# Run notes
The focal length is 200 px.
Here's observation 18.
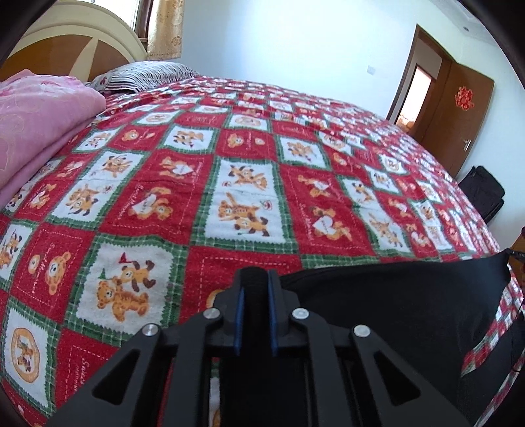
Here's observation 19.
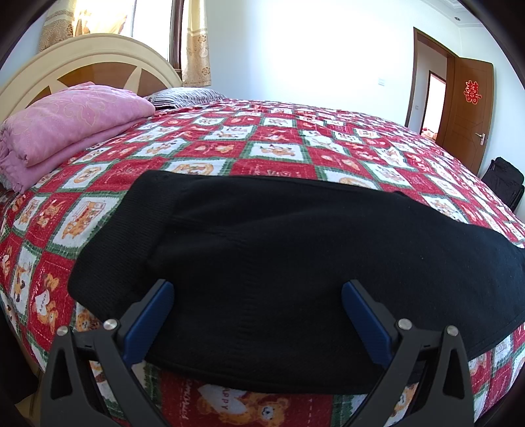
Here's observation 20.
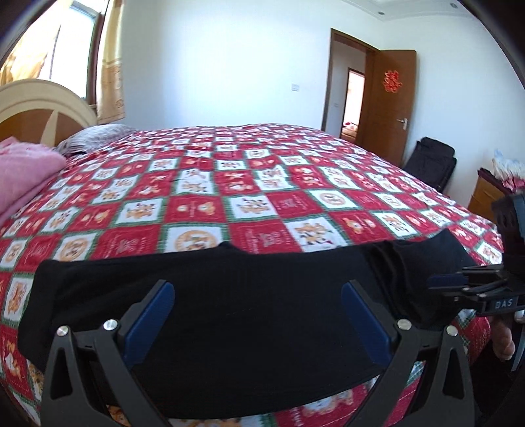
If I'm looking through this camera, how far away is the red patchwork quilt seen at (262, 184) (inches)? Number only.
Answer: 17.0
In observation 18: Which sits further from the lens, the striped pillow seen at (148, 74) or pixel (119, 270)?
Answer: striped pillow seen at (148, 74)
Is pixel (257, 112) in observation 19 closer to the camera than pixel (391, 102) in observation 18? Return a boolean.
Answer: True
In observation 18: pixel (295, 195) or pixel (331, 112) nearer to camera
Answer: pixel (295, 195)
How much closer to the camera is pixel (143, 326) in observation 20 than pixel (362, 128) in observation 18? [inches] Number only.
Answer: 23.0
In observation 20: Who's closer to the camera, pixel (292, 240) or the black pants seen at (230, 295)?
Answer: black pants seen at (230, 295)
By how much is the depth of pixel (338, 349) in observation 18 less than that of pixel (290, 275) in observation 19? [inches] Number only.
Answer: 1.8
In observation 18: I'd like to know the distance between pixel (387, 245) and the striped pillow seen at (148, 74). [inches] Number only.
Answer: 39.0
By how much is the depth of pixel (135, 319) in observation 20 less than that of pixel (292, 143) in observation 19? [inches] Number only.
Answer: 10.2
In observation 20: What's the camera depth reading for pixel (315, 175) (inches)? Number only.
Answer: 19.5
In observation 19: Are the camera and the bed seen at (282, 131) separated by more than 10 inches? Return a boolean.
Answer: True
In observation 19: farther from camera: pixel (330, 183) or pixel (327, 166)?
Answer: pixel (327, 166)
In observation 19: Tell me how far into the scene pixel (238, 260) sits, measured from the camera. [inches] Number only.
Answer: 4.4
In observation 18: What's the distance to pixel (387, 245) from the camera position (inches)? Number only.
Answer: 8.2
